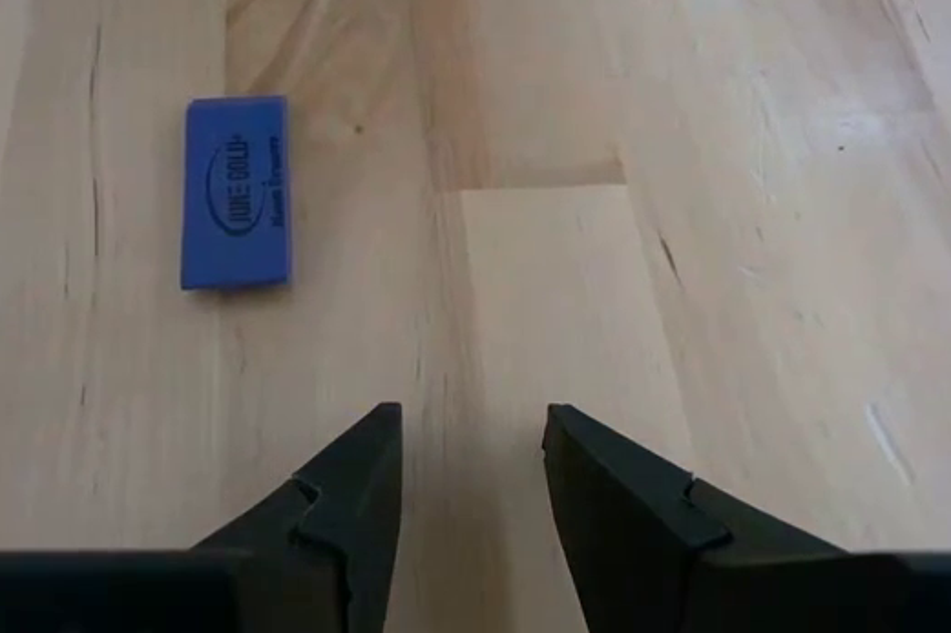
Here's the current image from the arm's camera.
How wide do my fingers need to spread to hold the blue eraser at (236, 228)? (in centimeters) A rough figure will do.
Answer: ~2 centimetres
